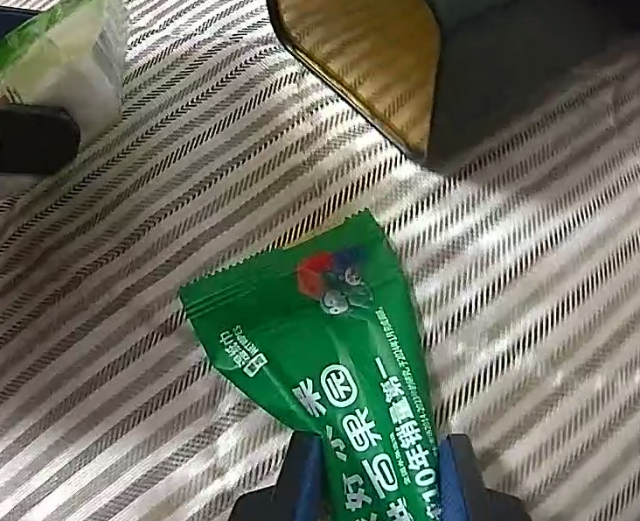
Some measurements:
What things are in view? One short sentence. There is a green packet with white writing held by gripper fingers, a partly visible green and clear packet, a dark object with a shiny gold-toned surface, and a striped cloth.
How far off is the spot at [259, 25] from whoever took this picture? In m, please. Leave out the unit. 0.191
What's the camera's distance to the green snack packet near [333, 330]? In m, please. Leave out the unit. 0.131
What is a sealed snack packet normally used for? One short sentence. It holds food and keeps it fresh until it is eaten.
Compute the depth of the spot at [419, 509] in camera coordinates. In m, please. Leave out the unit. 0.112
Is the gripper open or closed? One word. Closed
